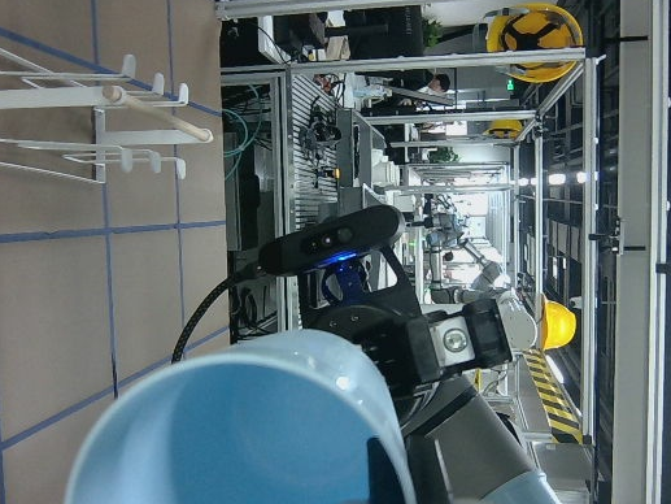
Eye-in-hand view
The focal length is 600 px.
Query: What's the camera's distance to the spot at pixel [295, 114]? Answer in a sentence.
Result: The spot at pixel [295, 114] appears at a camera distance of 203.7 cm.
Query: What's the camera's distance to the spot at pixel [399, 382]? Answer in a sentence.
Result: The spot at pixel [399, 382] appears at a camera distance of 26.8 cm.
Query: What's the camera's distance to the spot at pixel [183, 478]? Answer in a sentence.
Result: The spot at pixel [183, 478] appears at a camera distance of 17.5 cm.
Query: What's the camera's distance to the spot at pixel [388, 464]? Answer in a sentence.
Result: The spot at pixel [388, 464] appears at a camera distance of 13.9 cm.
